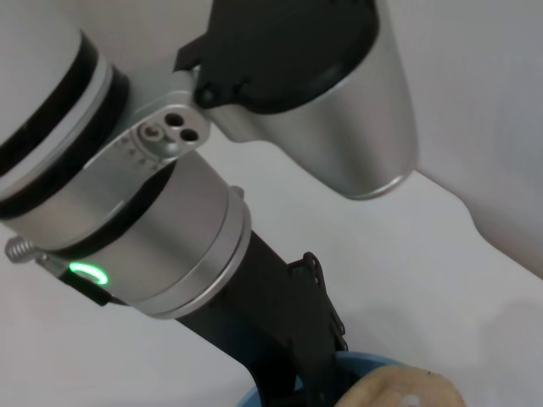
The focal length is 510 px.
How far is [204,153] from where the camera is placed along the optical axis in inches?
23.66

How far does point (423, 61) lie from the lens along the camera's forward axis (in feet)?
1.41

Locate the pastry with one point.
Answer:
(403, 387)

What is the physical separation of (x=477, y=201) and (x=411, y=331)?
14.2 cm

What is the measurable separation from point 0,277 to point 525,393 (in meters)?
0.47

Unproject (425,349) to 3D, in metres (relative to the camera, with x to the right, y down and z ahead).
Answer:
(0.110, 0.108, 0.386)

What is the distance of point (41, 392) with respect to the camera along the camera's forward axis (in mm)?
414

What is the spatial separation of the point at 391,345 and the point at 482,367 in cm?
6.4

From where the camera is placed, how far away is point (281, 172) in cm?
55.3

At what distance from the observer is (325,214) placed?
49.8cm

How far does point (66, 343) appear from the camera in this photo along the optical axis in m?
0.44

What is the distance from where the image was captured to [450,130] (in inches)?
17.51

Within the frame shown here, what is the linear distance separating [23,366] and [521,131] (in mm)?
439

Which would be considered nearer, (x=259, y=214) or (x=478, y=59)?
(x=478, y=59)

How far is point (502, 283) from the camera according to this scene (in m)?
0.41

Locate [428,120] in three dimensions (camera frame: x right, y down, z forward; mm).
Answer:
(136, -75, 462)

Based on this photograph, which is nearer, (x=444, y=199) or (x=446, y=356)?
(x=446, y=356)
